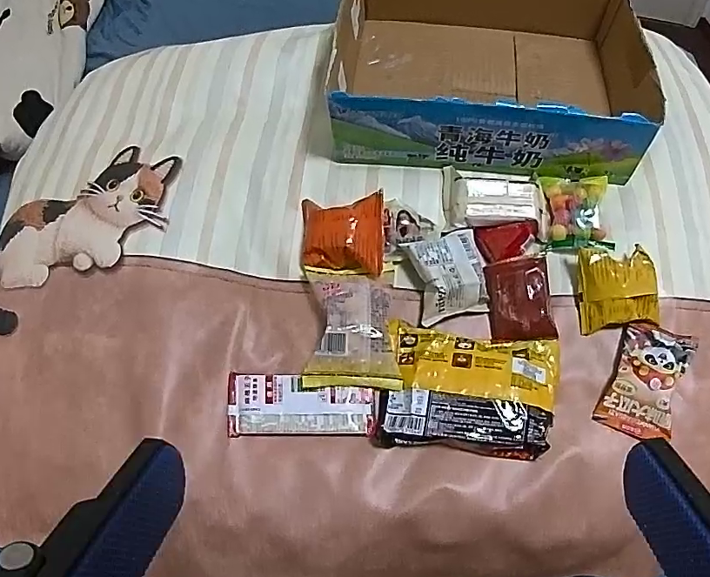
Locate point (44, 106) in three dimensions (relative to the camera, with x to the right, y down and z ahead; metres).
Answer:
(-0.683, -0.387, 0.967)

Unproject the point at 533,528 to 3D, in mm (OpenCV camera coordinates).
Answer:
(156, 216, 422)

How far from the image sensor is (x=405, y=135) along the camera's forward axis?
49.8 centimetres

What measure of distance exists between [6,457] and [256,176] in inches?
15.45

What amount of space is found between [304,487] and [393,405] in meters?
0.11

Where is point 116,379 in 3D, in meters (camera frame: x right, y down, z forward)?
(-0.223, 0.083, 0.454)

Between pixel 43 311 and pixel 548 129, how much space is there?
53.0cm

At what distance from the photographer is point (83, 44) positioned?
1.07 m

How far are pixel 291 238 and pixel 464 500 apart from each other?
0.29 m

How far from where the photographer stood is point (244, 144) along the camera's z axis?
553mm

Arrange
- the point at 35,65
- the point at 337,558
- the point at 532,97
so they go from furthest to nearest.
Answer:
the point at 35,65
the point at 532,97
the point at 337,558

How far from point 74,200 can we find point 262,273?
23.8 centimetres

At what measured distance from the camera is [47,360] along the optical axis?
461 mm

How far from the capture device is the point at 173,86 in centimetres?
58.5

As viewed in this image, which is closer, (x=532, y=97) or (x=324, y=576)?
(x=324, y=576)

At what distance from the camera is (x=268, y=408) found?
0.46 meters

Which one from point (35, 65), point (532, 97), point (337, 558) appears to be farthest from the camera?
point (35, 65)

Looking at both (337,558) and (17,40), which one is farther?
(17,40)

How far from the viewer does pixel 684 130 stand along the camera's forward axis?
1.766ft

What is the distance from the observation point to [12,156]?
0.91 metres

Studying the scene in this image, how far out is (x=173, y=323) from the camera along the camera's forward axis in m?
0.48

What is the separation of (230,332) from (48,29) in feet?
3.59
